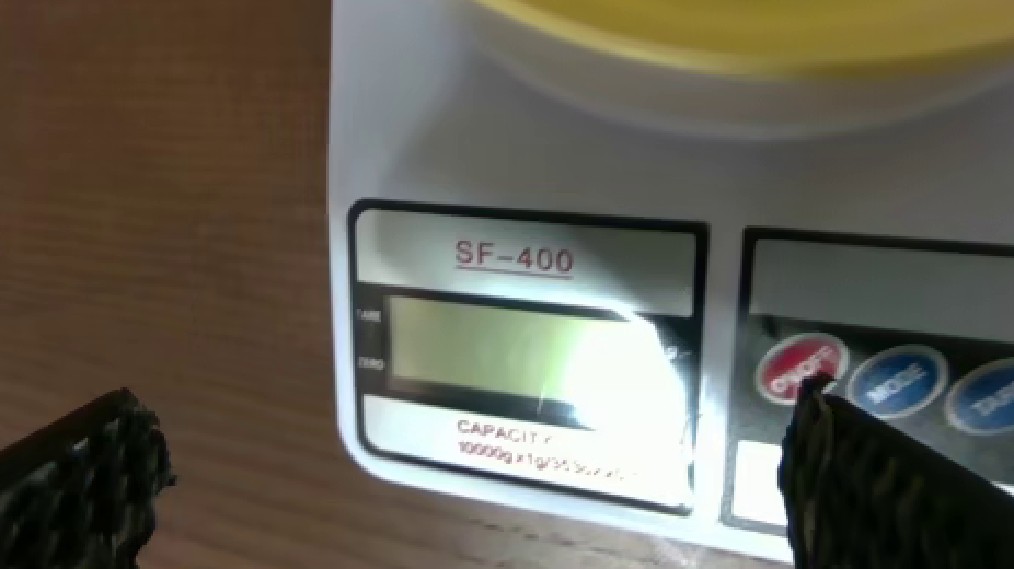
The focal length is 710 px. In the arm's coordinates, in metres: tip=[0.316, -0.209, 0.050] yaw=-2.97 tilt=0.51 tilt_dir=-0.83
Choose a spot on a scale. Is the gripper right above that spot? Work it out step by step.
Scale: at (607, 276)
Where the gripper would land: (530, 363)
Error right in the picture ≈ 0.014 m
Error up in the picture ≈ 0.018 m
Picture right, in the arm's axes = (cos(yaw), sin(yaw)) = (cos(-2.97), sin(-2.97)) = (-0.985, -0.171)
Picture up, in the arm's axes = (-sin(yaw), cos(yaw)) = (0.171, -0.985)
Move = error right × picture right + error up × picture up = 0.014 × (-0.985, -0.171) + 0.018 × (0.171, -0.985) = (-0.011, -0.020) m
Goal = tip + move = (0.316, -0.209) + (-0.011, -0.020) = (0.305, -0.229) m
Distance to move = √((-0.011)² + (-0.020)²) = 0.023 m
Lined up (within 0.02 m)? 0.023 ≥ 0.02, so no
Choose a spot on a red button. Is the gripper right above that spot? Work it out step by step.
Red button: at (811, 353)
Where the gripper would land: (530, 363)
Error right in the picture ≈ 0.048 m
Error up in the picture ≈ 0.007 m
Picture right, in the arm's axes = (cos(yaw), sin(yaw)) = (cos(-2.97), sin(-2.97)) = (-0.985, -0.171)
Picture up, in the arm's axes = (-sin(yaw), cos(yaw)) = (0.171, -0.985)
Move = error right × picture right + error up × picture up = 0.048 × (-0.985, -0.171) + 0.007 × (0.171, -0.985) = (-0.046, -0.015) m
Goal = tip + move = (0.316, -0.209) + (-0.046, -0.015) = (0.270, -0.224) m
Distance to move = √((-0.046)² + (-0.015)²) = 0.048 m
Lined up (within 0.02 m)? 0.048 ≥ 0.02, so no
